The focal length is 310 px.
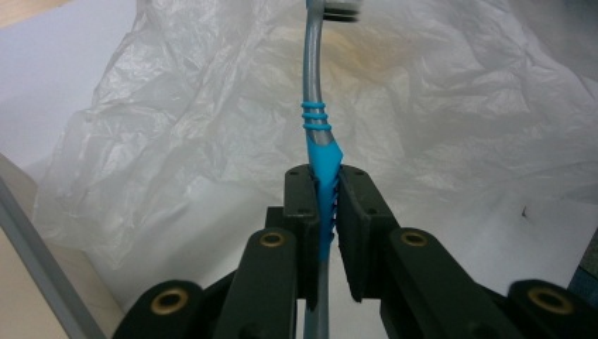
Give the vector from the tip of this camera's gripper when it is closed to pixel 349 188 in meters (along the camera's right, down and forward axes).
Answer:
(0.004, -0.002, -0.028)

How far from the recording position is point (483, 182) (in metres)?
0.249

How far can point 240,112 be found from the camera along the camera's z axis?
26.0 centimetres

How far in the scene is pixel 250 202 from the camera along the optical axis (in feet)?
0.744

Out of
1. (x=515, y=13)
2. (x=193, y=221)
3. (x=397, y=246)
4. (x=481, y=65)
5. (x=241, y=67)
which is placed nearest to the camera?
(x=397, y=246)

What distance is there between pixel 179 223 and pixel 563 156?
0.326 meters

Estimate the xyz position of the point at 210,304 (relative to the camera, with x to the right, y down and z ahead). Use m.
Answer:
(-0.017, 0.027, 0.060)

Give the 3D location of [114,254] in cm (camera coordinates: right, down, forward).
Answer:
(-12.2, 5.7, 20.2)

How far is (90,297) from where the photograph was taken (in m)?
0.159

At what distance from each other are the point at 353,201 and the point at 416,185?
7.16 inches

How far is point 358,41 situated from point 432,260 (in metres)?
0.291

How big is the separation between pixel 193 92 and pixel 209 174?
0.079 m

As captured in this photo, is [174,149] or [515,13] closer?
[174,149]

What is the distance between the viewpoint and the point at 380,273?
0.075 metres

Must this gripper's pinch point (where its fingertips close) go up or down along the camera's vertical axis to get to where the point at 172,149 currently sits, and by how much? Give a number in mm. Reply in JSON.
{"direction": "up", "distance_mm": 24}

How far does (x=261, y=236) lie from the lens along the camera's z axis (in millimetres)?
70

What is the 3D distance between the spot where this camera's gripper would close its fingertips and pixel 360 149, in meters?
0.150

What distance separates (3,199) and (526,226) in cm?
31.8

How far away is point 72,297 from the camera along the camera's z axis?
117 mm

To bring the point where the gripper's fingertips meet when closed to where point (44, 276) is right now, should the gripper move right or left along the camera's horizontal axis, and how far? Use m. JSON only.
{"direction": "left", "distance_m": 0.104}

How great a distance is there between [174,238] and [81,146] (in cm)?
11.1

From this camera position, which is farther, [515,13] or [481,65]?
[515,13]

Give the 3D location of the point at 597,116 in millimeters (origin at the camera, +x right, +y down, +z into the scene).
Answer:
(289, -51, 295)

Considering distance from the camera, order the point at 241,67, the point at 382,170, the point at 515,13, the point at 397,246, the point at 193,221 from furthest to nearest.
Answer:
the point at 515,13 → the point at 241,67 → the point at 382,170 → the point at 193,221 → the point at 397,246

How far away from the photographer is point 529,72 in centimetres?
31.8

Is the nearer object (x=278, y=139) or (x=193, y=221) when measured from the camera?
(x=193, y=221)

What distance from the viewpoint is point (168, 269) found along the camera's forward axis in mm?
201
